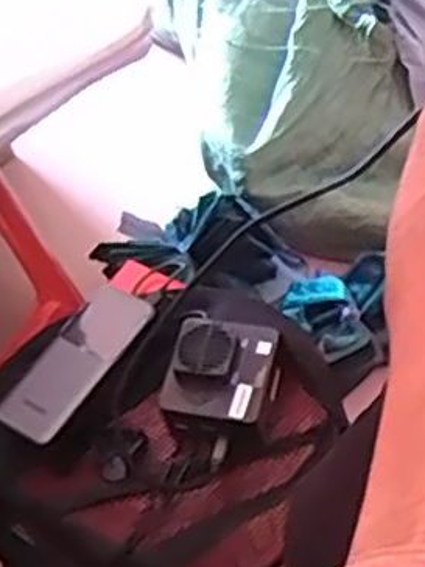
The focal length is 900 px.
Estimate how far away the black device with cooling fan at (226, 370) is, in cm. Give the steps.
Opposite edges: (167, 367), (270, 384)
Physical span ≈ 7.3 cm
Span in the image = √((270 - 167)² + (384 - 367)²) = 104 px
Depth = focal length · physical span / span in the image = 900 · 7.3 / 104 = 63.2 cm
